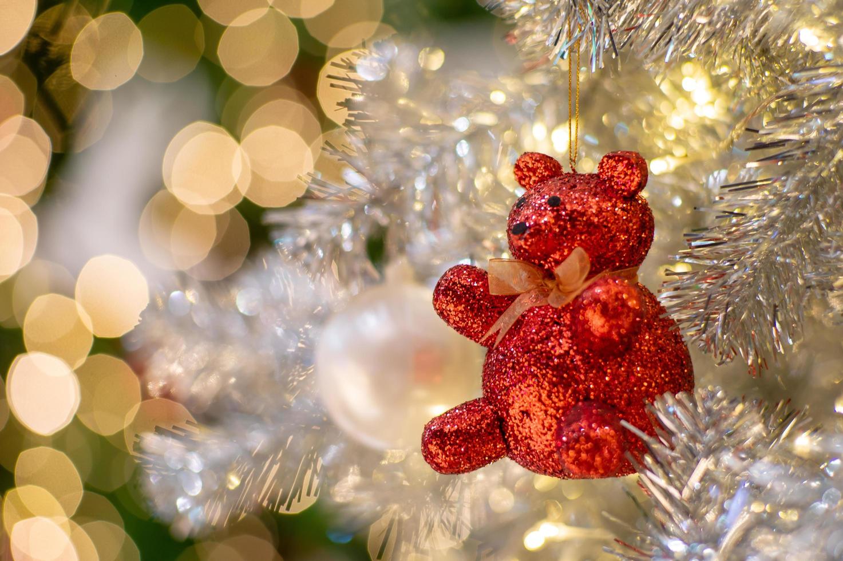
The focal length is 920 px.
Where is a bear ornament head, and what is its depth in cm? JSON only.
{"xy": [581, 213], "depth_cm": 23.2}
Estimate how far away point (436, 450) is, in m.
0.245
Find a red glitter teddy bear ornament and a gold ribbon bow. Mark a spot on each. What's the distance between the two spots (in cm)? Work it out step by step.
Red glitter teddy bear ornament: at (561, 329), depth ≈ 23.3 cm
Gold ribbon bow: at (541, 284), depth ≈ 23.8 cm
Offset in the image plane ≈ 1.2 cm
Depth offset = 23.8 - 23.3 = 0.5 cm
Straight-line distance = √(offset in the image plane² + depth offset²) = √(1.2² + 0.5²) = 1.3 cm
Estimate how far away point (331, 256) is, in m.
0.331
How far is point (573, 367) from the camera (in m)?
0.230
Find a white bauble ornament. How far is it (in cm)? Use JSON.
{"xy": [392, 365], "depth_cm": 29.8}
